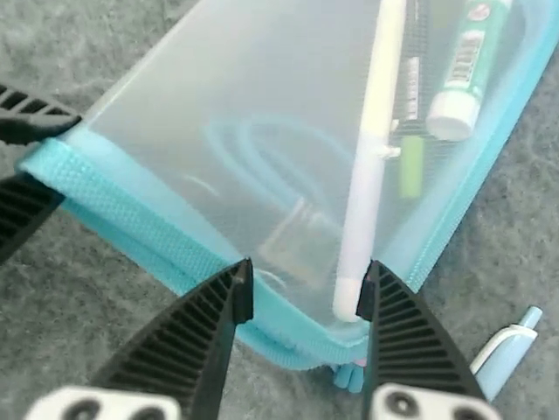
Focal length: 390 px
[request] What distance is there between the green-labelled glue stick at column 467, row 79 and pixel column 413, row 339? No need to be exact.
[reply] 14 centimetres
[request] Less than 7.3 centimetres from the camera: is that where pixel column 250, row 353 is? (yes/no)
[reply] no
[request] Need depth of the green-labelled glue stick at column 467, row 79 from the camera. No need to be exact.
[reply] 19 centimetres
